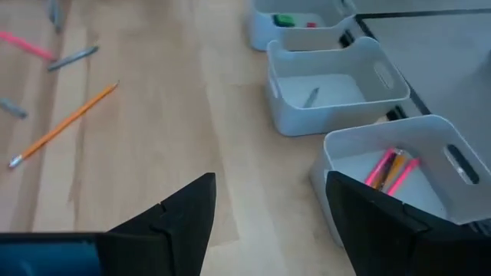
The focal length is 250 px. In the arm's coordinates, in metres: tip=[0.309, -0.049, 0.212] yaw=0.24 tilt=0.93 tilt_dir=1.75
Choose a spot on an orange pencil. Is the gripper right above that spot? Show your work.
Orange pencil: at (23, 156)
Where the gripper would land: (240, 253)
Error right in the image ≈ -0.292 m
Error up in the image ≈ 0.112 m
Image right, in the arm's axes = (cos(yaw), sin(yaw)) = (cos(0.24), sin(0.24)) = (0.971, 0.238)
Image up, in the arm's axes = (-sin(yaw), cos(yaw)) = (-0.238, 0.971)
Move = error right × image right + error up × image up = -0.292 × (0.971, 0.238) + 0.112 × (-0.238, 0.971) = (-0.310, 0.039) m
New position = tip + move = (0.309, -0.049) + (-0.310, 0.039) = (-0.001, -0.010) m
Length of the move = √((-0.310)² + 0.039²) = 0.312 m
Lined up (within 0.02 m)? 0.312 ≥ 0.02, so no
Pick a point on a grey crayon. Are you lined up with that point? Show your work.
Grey crayon: at (8, 106)
Where the gripper would land: (240, 253)
Error right in the image ≈ -0.346 m
Error up in the image ≈ 0.191 m
Image right, in the arm's axes = (cos(yaw), sin(yaw)) = (cos(0.24), sin(0.24)) = (0.971, 0.238)
Image up, in the arm's axes = (-sin(yaw), cos(yaw)) = (-0.238, 0.971)
Move = error right × image right + error up × image up = -0.346 × (0.971, 0.238) + 0.191 × (-0.238, 0.971) = (-0.381, 0.103) m
New position = tip + move = (0.309, -0.049) + (-0.381, 0.103) = (-0.072, 0.054) m
Length of the move = √((-0.381)² + 0.103²) = 0.395 m
Lined up (within 0.02 m)? 0.395 ≥ 0.02, so no
